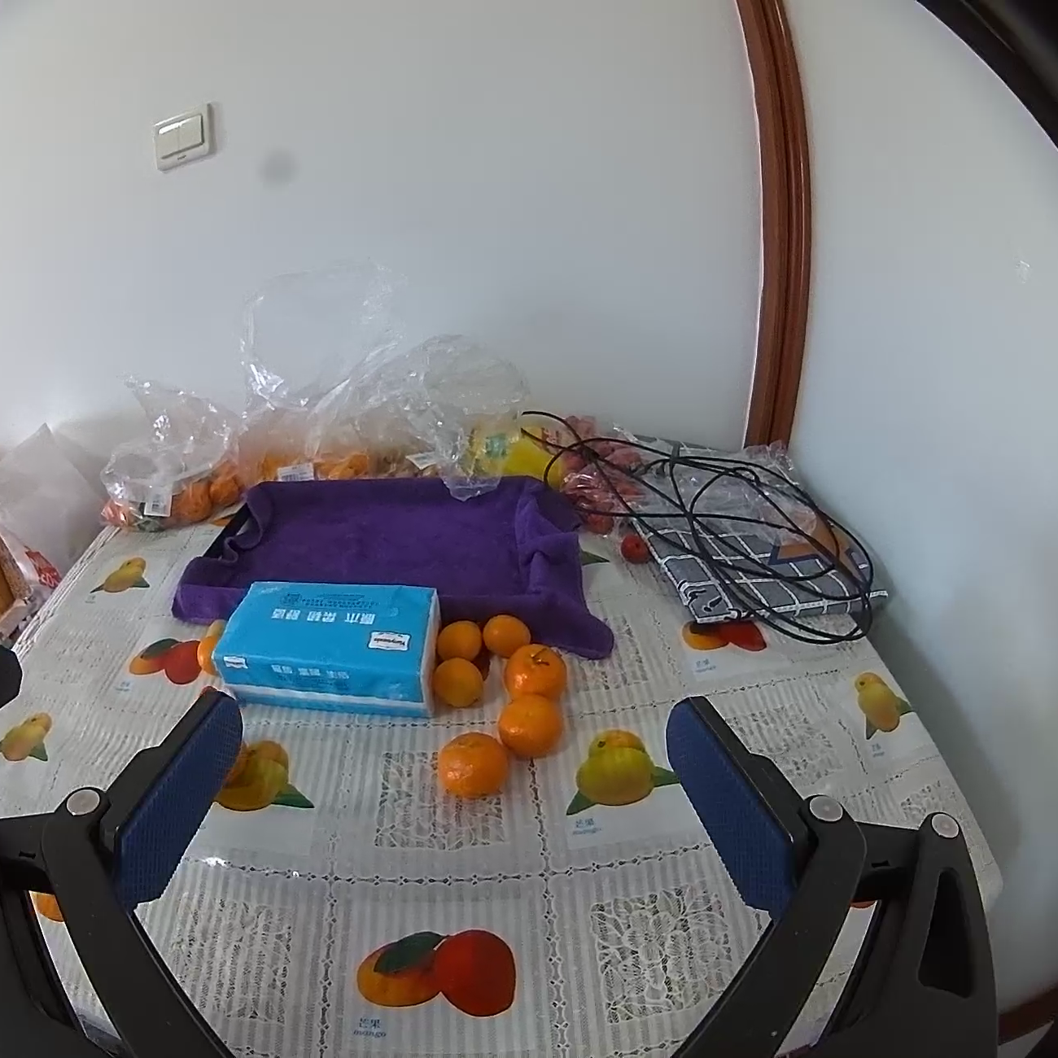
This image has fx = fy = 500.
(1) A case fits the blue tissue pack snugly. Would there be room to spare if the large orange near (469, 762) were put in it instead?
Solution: Yes
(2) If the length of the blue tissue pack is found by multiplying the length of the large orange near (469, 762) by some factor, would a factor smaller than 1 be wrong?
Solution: Yes
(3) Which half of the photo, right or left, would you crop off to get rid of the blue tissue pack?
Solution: Left
